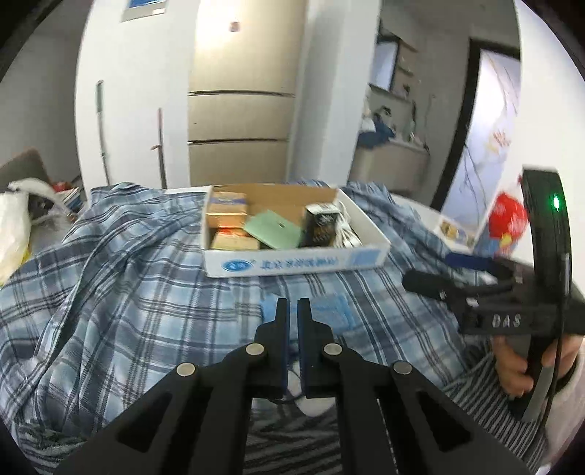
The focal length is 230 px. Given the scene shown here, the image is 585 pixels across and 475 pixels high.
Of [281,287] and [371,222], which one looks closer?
[281,287]

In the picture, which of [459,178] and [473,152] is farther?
[459,178]

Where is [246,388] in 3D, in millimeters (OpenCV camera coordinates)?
(-15, 46, 60)

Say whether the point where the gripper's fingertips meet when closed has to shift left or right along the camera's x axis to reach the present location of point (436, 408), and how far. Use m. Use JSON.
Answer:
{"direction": "right", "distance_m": 0.044}

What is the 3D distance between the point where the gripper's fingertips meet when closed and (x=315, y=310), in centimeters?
7.6

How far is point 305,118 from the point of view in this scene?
4.633ft

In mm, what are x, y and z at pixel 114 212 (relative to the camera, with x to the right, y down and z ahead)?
(-294, -56, 282)

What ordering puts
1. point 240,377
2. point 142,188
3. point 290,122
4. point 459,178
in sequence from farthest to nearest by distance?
point 459,178
point 290,122
point 142,188
point 240,377

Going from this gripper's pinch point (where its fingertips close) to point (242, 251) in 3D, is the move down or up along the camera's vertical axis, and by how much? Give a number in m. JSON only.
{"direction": "up", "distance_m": 0.029}

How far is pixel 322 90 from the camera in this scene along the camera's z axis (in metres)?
1.160

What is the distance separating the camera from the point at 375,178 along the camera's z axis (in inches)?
60.58

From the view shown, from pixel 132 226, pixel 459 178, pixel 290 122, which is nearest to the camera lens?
pixel 132 226

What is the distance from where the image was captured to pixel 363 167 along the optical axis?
57.73 inches

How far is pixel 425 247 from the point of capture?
1.113ft

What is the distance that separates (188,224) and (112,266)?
5.76 inches

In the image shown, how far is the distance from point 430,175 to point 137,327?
2291 mm

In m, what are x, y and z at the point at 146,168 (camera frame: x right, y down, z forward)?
(-1.049, -0.558, 1.299)

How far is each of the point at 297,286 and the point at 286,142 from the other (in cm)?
103.3

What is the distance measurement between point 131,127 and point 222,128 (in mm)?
802

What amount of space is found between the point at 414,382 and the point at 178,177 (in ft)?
5.680

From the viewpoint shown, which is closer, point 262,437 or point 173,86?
point 262,437

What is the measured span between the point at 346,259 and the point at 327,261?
27mm

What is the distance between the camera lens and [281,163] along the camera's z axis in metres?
1.164

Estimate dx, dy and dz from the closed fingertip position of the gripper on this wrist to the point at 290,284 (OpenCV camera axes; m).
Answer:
(-0.002, 0.009, 0.125)

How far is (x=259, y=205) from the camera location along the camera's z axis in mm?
397

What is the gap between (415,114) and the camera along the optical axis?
1.717 m

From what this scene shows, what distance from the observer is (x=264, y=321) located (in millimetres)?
200
